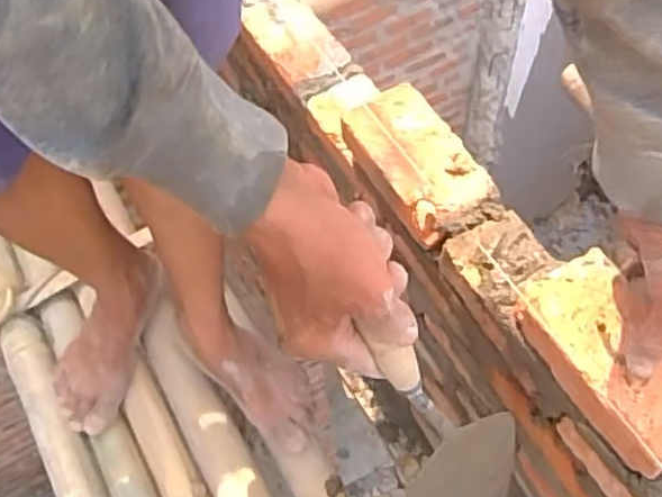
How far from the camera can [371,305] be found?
1.286ft

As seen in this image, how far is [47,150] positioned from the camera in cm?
36.5

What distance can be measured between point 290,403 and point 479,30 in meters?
1.937

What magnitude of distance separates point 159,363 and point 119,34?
0.752 metres

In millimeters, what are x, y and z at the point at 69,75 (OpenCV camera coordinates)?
(-112, -74, 325)

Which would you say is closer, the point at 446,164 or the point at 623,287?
the point at 623,287

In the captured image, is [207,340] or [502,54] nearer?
[207,340]

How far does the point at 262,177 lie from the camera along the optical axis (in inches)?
14.53

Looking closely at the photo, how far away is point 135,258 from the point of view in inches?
40.00

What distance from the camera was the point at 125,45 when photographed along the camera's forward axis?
0.336 m

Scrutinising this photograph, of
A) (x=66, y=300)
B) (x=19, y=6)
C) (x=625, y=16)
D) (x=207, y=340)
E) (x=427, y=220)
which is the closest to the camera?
(x=19, y=6)

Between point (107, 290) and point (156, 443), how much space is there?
0.210 meters

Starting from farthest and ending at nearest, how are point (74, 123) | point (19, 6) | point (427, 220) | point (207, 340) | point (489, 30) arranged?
1. point (489, 30)
2. point (207, 340)
3. point (427, 220)
4. point (74, 123)
5. point (19, 6)

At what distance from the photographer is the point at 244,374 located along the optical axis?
0.963 metres

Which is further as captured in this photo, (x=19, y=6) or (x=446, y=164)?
(x=446, y=164)

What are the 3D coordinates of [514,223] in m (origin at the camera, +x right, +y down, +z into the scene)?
(0.162, -0.022, 0.664)

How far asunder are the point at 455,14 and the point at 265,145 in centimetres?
222.4

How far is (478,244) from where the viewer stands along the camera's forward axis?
2.150ft

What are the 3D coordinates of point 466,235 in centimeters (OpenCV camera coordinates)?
(11.9, -1.1, 65.8)

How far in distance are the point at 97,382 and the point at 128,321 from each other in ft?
0.298

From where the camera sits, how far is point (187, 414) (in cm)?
99.5

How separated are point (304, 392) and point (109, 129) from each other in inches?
27.42

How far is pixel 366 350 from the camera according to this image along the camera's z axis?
0.465m
